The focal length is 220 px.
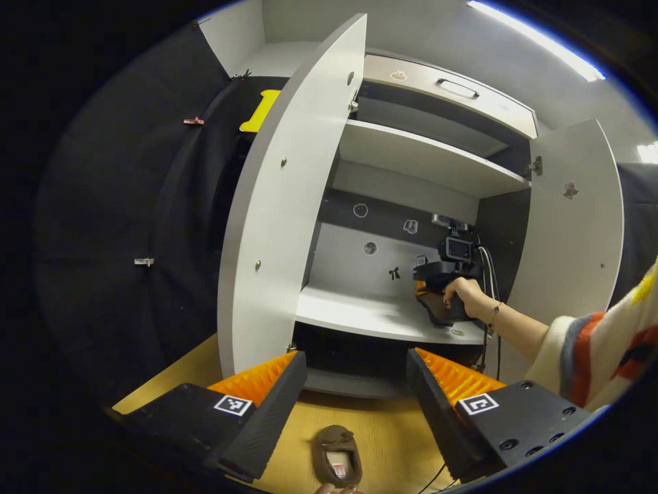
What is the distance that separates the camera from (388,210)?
63.7cm

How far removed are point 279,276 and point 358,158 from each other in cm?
49.2

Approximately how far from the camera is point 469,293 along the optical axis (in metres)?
0.342

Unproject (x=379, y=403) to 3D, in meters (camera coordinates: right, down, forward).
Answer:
(0.132, 0.534, 0.485)

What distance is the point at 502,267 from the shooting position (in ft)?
1.402

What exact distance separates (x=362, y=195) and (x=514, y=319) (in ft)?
1.789

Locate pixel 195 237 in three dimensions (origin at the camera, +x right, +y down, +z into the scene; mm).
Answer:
(-584, -51, 824)

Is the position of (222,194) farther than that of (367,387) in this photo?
Yes

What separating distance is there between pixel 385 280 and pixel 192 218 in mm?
827

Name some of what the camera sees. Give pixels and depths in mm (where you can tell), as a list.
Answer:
- striped sleeve [609, 343]
- cabinet [397, 226]: 637 mm
- shelf [370, 315]: 483 mm
- handle [457, 88]

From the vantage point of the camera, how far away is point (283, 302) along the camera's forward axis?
0.300 m

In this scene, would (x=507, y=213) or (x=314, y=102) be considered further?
(x=507, y=213)

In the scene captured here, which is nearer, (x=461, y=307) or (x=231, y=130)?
(x=461, y=307)

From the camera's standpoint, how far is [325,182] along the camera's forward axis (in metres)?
0.381

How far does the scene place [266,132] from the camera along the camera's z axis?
0.141 metres

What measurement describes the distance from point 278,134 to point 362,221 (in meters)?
0.521

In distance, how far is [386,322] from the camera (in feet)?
1.504

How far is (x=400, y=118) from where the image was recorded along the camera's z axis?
53.3 centimetres
